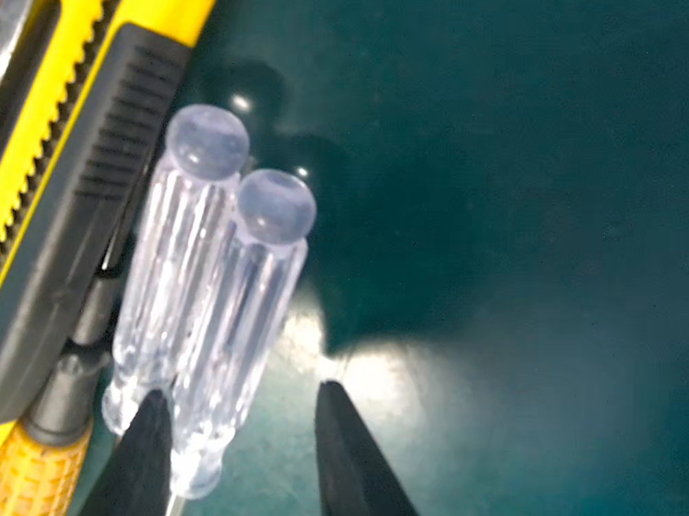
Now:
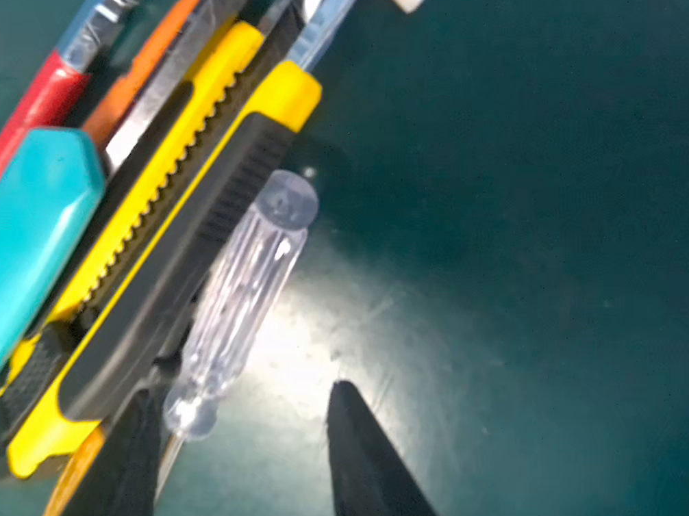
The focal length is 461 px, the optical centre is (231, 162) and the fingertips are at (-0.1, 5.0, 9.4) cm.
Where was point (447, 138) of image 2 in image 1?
[400, 35]
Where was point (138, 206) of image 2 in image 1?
[21, 166]
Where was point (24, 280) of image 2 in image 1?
out of view
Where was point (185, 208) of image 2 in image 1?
[60, 161]
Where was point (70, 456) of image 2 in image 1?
out of view
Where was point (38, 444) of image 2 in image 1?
out of view
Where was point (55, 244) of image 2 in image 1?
out of view
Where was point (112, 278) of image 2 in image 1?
[4, 257]
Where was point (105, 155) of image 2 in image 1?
out of view
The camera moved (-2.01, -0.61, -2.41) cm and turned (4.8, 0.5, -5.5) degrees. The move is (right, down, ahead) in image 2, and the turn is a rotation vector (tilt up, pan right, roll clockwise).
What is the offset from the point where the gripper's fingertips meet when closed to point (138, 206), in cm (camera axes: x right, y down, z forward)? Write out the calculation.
Same point in image 1: (21, 166)
Lens distortion: small
With the camera's turn undone = (21, 166) rotated by (-4.8, -0.5, 5.5) degrees = (14, 184)
Parallax in x = 14 - 138 = -124 px
Pixels from centre = 14 - 231 = -217 px
Depth = (focal length * move right - pixels from centre * move ahead) / parallax = (461 * (-2.01) - (-217) * (-2.41)) / (-124) = (-926.61 - 522.97) / (-124) = -1449.58 / (-124) = 11.7 cm
Right of the camera = (x - centre x) * depth / focal length = (138 - 231) * 11.7 / 461 = -2.4 cm
Down from the camera = (y - centre y) * depth / focal length = (206 - 162) * 11.7 / 461 = 1.1 cm
From the fingertips = (right, down, depth) - fingertips = (-2.4, 1.1, 11.7) - (-0.1, 5.0, 9.4) = (-2.3, -3.9, 2.3) cm
Between the fingers? no
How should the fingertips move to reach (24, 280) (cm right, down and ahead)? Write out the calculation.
Same point in image 1: out of view, so can't triangulate
Depth ≈ 11.5 cm
Right of the camera = (x - centre x) * depth / focal length = (24 - 231) * 11.5 / 461 = -5.2 cm
Down from the camera = (y - centre y) * depth / focal length = (280 - 162) * 11.5 / 461 = 2.9 cm
From the fingertips = (right, down, depth) - fingertips = (-5.2, 2.9, 11.5) - (-0.1, 5.0, 9.4) = (-5.1, -2.1, 2.1) cm
Between the fingers? no
